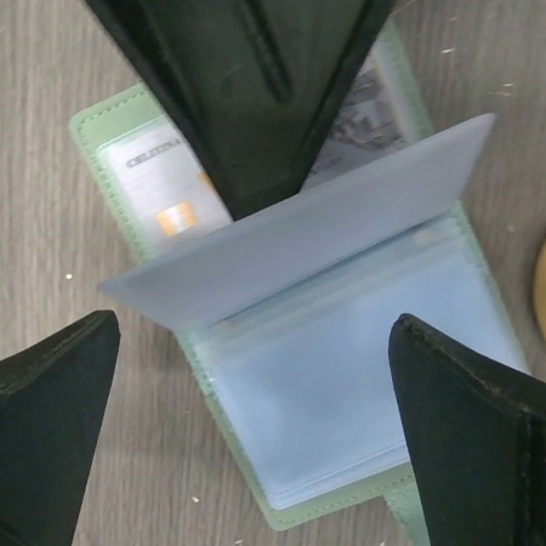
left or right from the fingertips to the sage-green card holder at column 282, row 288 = Right.
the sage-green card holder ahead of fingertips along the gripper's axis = 0.7 inches.
